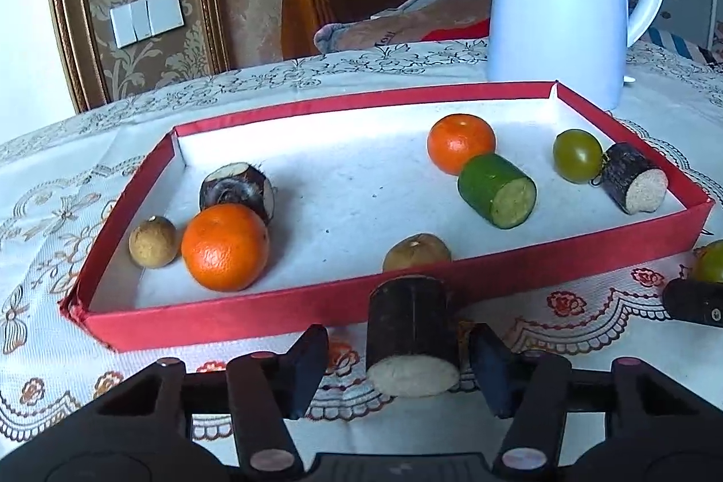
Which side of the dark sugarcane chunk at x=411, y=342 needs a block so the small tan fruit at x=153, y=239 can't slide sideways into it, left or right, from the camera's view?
left
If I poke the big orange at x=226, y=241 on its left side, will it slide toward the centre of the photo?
yes
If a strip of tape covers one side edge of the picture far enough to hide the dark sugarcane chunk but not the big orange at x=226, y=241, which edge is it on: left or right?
right
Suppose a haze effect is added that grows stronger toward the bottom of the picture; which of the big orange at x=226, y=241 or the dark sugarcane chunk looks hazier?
the dark sugarcane chunk
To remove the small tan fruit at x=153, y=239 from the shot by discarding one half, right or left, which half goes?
left
